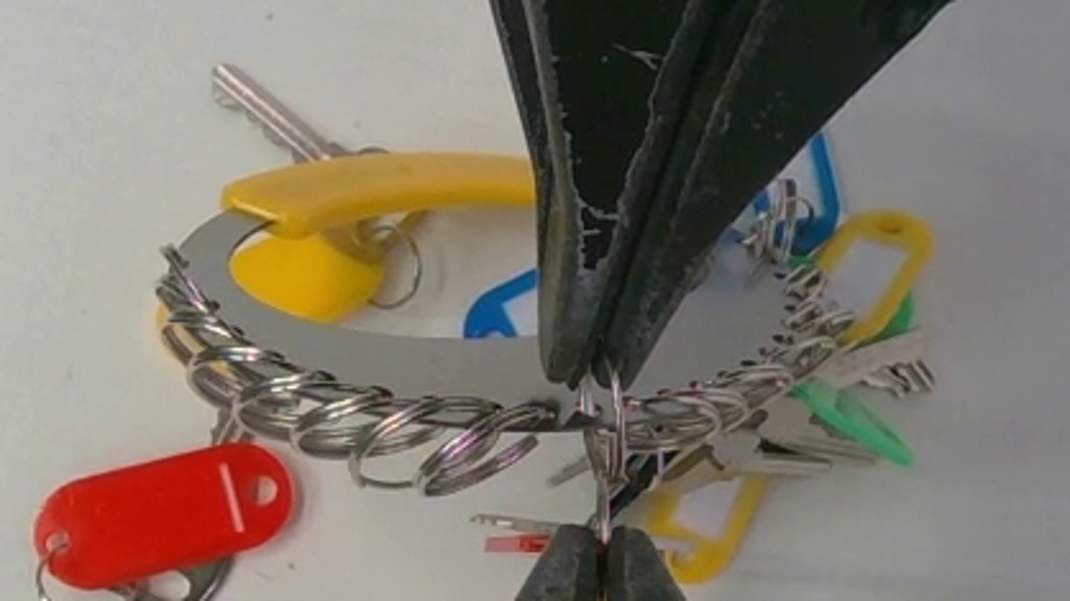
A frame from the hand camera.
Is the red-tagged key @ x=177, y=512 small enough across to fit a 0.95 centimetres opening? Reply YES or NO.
NO
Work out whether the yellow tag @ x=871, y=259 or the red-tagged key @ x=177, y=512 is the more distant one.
yellow tag
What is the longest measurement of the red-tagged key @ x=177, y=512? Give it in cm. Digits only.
4.9
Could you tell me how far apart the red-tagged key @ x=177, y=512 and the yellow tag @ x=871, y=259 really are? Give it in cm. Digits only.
17.0
